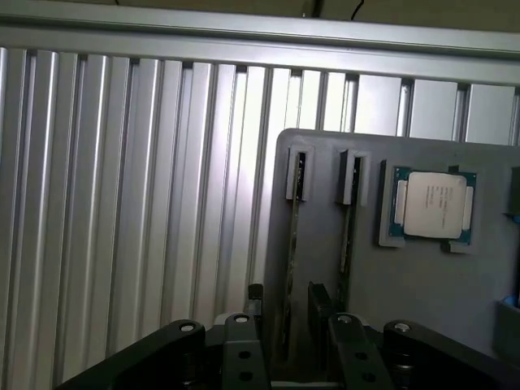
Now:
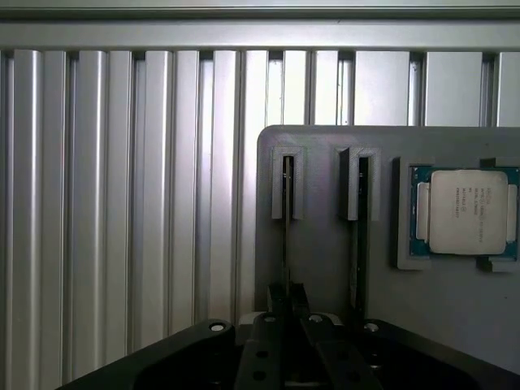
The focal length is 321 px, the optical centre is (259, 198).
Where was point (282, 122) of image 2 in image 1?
[297, 126]
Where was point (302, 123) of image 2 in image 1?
[313, 128]
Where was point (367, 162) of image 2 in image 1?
[360, 162]
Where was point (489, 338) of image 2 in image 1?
[445, 304]
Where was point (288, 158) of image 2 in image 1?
[300, 154]
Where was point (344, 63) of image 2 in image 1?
[349, 83]
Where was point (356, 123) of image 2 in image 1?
[355, 131]
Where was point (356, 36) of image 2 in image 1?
[361, 63]
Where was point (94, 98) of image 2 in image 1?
[151, 97]
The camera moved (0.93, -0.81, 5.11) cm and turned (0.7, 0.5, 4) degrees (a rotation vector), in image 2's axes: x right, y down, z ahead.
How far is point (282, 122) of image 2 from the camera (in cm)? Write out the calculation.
In image 1: (297, 126)
Lens distortion: small
With the camera's turn undone = (297, 126) rotated by (-0.7, -0.5, -4) degrees = (289, 128)
Parallax in x = 289 - 282 = 7 px, too small to triangulate
Depth: about 18.3 cm
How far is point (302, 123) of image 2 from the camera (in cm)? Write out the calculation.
In image 1: (313, 128)
Lens distortion: small
With the camera's turn undone = (313, 128) rotated by (-0.7, -0.5, -4) degrees = (305, 129)
Parallax in y = 129 - 123 = 6 px, too small to triangulate
Depth: about 18.1 cm
